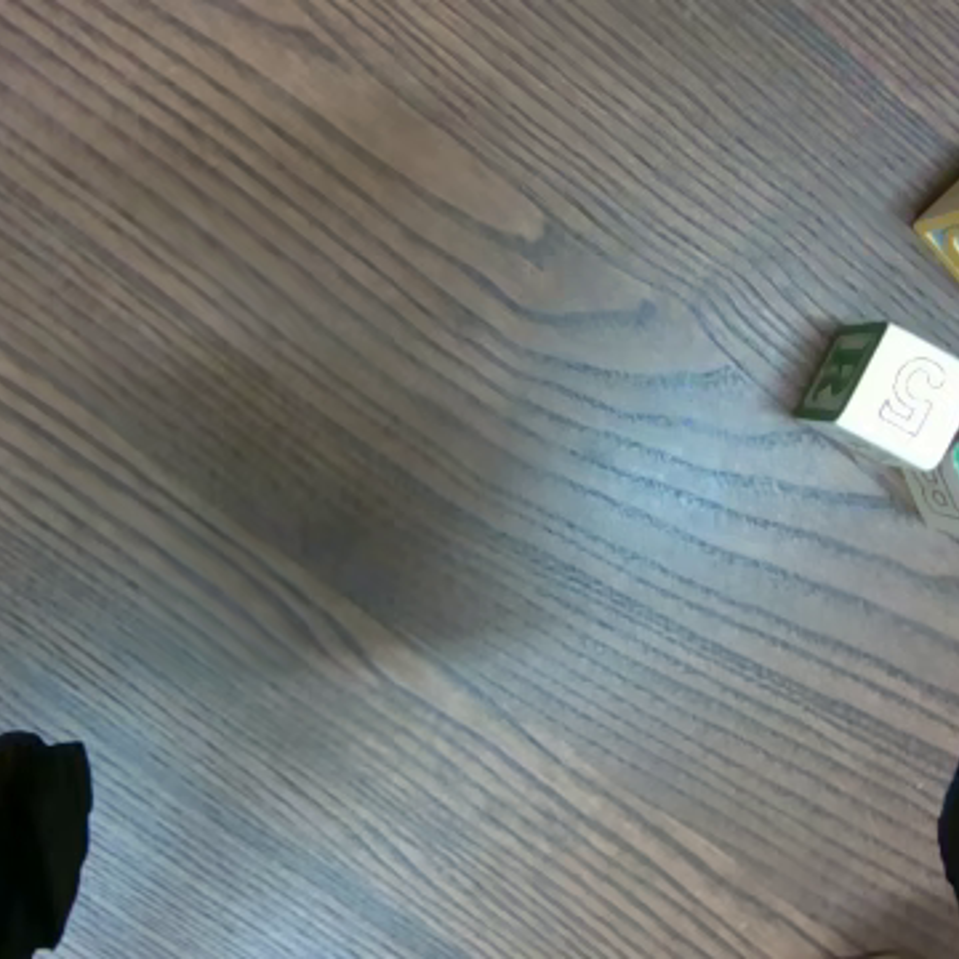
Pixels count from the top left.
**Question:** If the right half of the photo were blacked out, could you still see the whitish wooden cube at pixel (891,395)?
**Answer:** no

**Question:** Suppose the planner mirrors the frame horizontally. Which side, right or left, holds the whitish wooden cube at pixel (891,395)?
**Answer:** left

